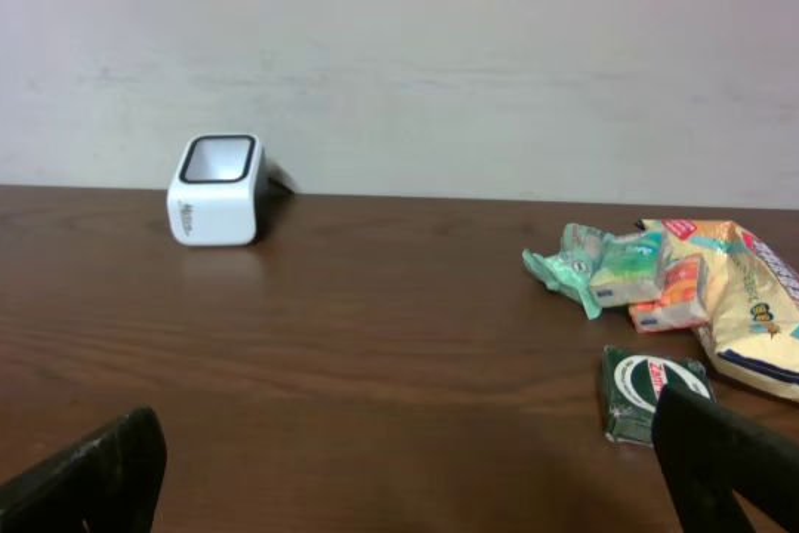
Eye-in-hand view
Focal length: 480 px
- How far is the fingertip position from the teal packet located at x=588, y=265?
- 36.6 cm in a straight line.
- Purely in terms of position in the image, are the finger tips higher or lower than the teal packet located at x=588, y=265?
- In the image, the finger tips appear lower than the teal packet located at x=588, y=265.
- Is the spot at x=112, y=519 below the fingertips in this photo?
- Yes.
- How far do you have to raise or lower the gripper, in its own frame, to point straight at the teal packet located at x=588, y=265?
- It's 10.4 cm down.
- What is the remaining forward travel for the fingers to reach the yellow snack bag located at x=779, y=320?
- Approximately 19.9 cm.
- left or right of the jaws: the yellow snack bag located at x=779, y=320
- Right, no doubt.
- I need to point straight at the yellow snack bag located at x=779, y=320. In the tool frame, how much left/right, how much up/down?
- Go 25.0 cm right and 9.2 cm down.
